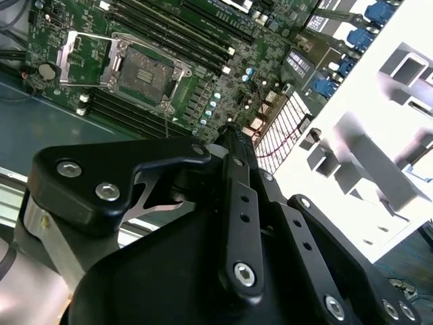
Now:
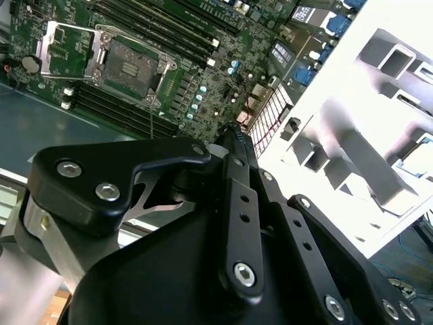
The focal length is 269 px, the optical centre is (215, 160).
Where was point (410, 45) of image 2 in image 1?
[424, 54]
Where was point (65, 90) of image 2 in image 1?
[81, 97]
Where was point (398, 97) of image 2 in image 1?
[410, 103]
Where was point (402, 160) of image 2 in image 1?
[411, 165]
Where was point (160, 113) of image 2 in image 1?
[174, 119]
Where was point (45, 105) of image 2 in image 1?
[60, 112]
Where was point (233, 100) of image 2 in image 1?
[247, 106]
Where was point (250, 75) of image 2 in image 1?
[264, 82]
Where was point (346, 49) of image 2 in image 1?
[368, 63]
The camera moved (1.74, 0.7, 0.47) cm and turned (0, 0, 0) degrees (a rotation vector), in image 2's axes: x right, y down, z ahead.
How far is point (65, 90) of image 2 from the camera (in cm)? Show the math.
In image 1: (81, 97)
Lens distortion: small
Corrected for the turn = (81, 97) rotated by (0, 0, 0) degrees = (81, 97)
Shift in x = 81 - 65 = 16 px
Pixels from centre = 81 - 215 = -134 px
Depth = (focal length * move right - pixels from centre * move ahead) / shift = (269 * 1.74 - (-134) * 0.47) / 16 = (468.06 - (-62.98)) / 16 = 531.04 / 16 = 33.2 cm
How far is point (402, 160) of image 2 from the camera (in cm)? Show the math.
In image 1: (411, 165)
Lens distortion: small
Corrected for the turn = (411, 165) rotated by (0, 0, 0) degrees = (411, 165)
Shift in x = 411 - 402 = 9 px, too small to triangulate
Depth by eye ~ 38.7 cm
